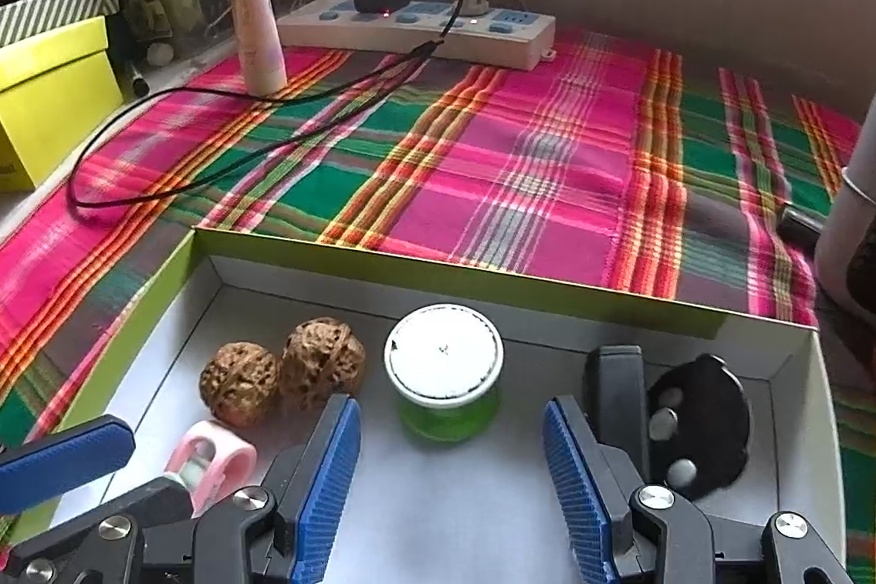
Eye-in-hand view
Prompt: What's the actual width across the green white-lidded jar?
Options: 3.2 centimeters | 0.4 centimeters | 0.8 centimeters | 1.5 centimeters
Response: 3.2 centimeters

